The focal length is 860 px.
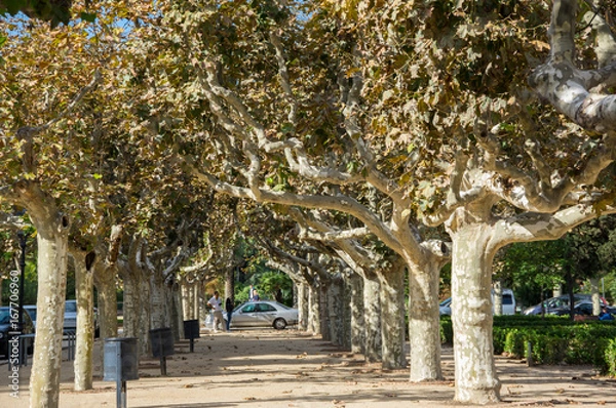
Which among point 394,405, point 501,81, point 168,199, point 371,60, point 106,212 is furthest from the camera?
point 168,199

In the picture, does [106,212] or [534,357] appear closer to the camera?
[106,212]

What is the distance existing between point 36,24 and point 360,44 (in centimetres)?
461

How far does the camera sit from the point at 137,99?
48.4ft

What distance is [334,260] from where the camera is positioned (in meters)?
29.6

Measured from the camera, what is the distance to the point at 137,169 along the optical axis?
19.6m

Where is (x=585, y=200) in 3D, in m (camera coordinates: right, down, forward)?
(3.70, -0.05, 11.42)

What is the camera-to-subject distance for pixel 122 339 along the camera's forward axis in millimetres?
11625

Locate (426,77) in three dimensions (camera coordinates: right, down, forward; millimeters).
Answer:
(1279, -1368, 9242)

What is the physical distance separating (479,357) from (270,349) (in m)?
17.8

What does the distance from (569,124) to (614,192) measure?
2.40 metres

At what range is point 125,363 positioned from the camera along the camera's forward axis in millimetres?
11867

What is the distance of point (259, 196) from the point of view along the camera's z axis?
1342cm

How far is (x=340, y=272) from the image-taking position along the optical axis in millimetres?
28641

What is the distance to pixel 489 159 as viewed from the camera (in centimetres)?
1039

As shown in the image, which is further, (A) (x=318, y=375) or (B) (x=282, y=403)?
(A) (x=318, y=375)

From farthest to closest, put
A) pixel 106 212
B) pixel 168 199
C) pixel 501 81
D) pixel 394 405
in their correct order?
pixel 168 199, pixel 106 212, pixel 394 405, pixel 501 81

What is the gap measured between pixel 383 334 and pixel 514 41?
11778mm

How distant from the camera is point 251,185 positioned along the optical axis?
1326 cm

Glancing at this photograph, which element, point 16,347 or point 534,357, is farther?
point 534,357

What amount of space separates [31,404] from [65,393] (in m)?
4.07

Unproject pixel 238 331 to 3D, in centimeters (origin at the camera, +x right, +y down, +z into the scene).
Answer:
(-370, 682, 4569)

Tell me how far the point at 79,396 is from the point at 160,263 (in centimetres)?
1318
